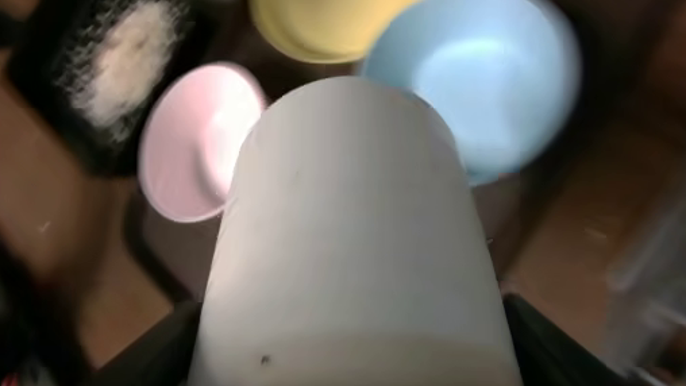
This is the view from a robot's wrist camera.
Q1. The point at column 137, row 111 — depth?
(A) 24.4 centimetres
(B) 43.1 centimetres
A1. (B) 43.1 centimetres

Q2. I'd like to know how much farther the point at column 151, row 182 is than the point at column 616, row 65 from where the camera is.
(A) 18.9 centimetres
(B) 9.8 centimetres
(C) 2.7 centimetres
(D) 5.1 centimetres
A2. (B) 9.8 centimetres

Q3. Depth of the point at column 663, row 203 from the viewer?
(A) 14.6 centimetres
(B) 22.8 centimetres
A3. (B) 22.8 centimetres

